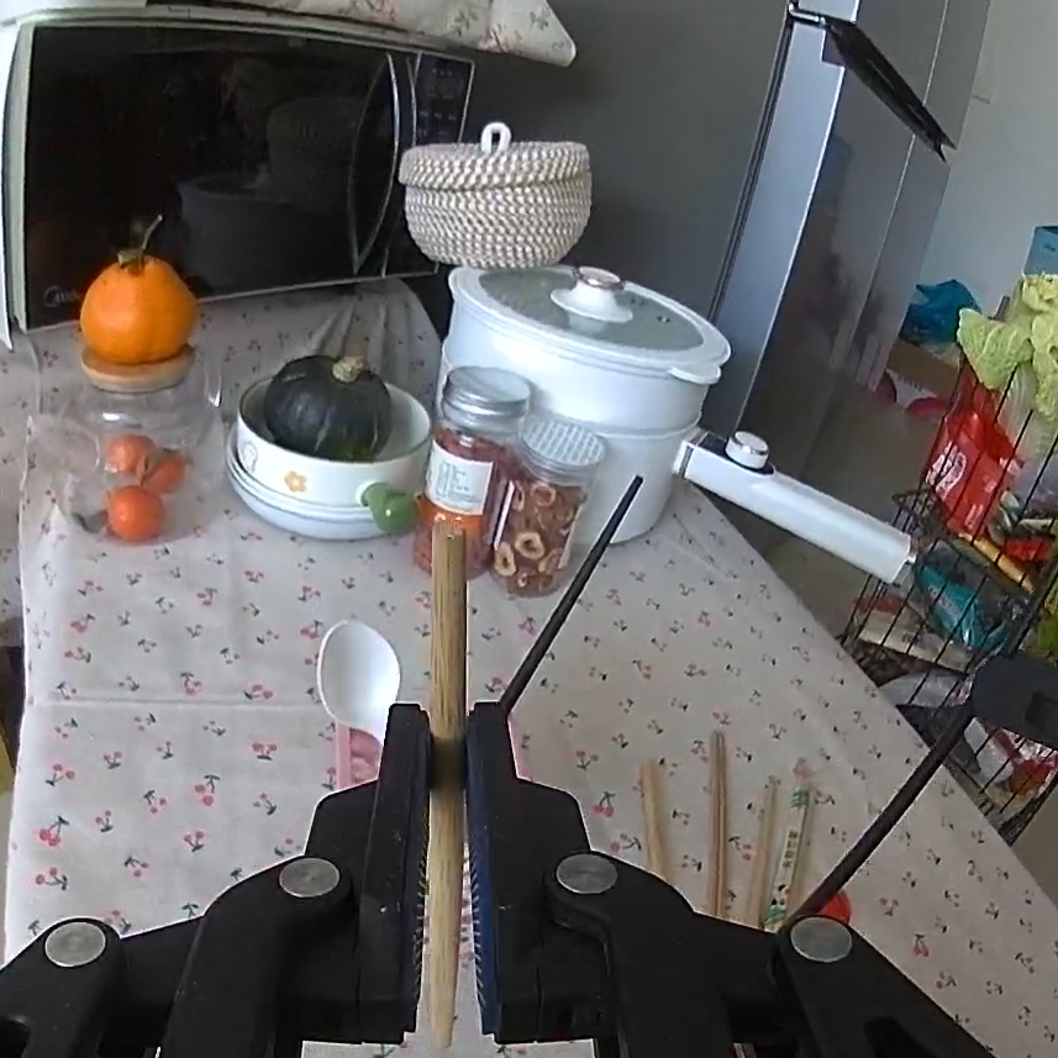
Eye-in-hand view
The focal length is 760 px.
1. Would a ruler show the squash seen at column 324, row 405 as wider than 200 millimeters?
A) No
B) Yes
A
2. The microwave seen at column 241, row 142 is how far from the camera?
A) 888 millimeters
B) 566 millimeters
B
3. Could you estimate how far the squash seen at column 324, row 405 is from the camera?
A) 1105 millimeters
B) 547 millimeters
B
